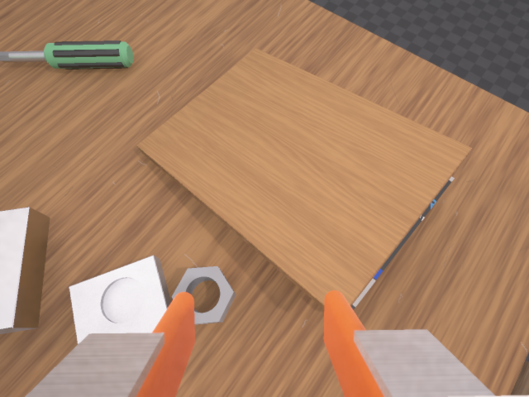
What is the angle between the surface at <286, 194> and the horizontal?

Around 11 degrees

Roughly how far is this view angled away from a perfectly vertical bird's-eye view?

Around 22 degrees

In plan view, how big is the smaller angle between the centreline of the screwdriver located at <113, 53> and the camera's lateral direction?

Around 1 degree

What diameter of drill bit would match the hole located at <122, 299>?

Around 0.027 m

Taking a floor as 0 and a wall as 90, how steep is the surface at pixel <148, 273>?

Around 0 degrees

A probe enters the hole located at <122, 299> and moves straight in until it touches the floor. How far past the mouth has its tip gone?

Around 0.003 m

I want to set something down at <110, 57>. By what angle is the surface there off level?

Around 68 degrees

